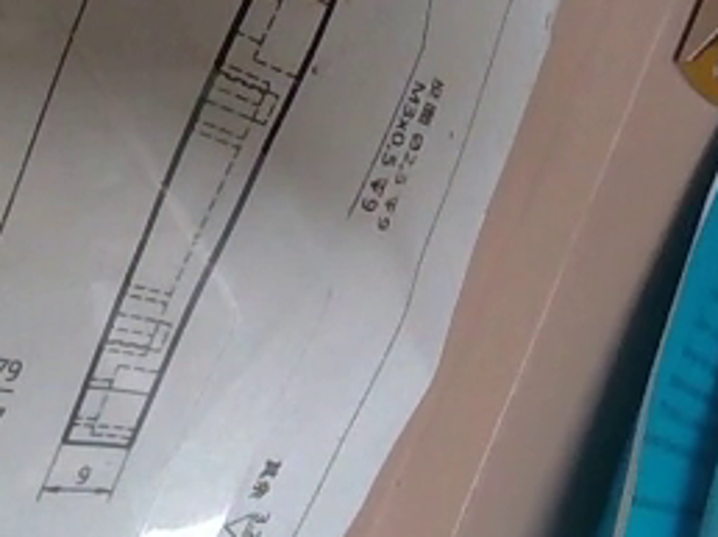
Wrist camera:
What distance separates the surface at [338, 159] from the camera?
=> 12.2 cm
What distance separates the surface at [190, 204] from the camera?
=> 10.6 cm
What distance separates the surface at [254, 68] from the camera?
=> 10.6 cm
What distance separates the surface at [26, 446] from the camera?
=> 10.2 cm
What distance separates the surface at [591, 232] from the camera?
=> 18.1 cm
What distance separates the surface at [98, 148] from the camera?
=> 9.5 cm
